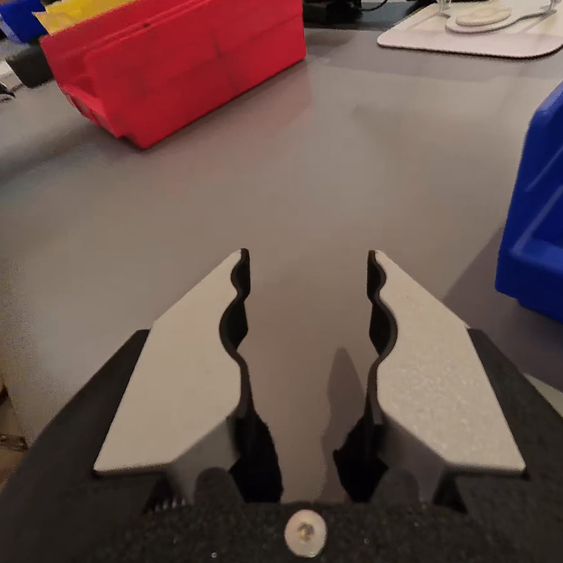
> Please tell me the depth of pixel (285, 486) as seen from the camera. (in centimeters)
15.7cm
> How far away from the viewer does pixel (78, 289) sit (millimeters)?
296mm
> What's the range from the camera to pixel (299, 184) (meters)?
0.308m
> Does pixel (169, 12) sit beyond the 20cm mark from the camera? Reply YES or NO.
YES
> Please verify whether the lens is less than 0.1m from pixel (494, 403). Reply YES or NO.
YES
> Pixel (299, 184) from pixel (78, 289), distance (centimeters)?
19.8cm
